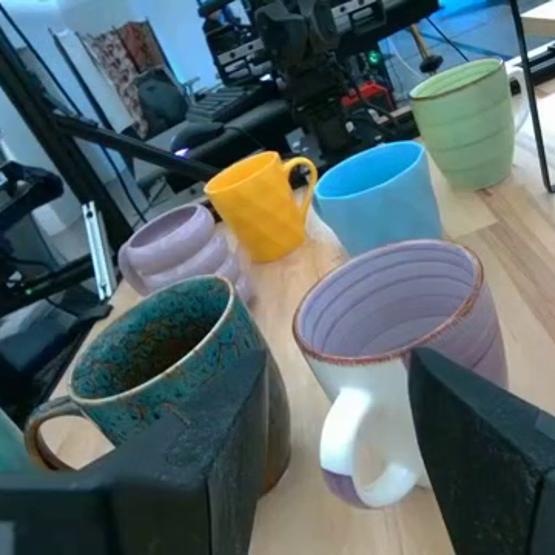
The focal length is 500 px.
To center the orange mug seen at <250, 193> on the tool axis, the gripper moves 6.0 centimetres to the left and 4.1 centimetres down.
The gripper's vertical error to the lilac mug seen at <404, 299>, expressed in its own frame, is 4.3 centimetres down.
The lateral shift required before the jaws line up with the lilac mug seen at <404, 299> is 4.3 centimetres to the right.
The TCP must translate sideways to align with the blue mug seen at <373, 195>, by 4.1 centimetres to the right.
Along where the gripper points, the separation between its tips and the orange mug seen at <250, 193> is 41.7 centimetres.
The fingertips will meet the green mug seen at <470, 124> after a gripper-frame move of 14.3 centimetres to the right, 3.0 centimetres up and 37.3 centimetres forward.
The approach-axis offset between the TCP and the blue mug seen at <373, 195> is 25.1 centimetres.
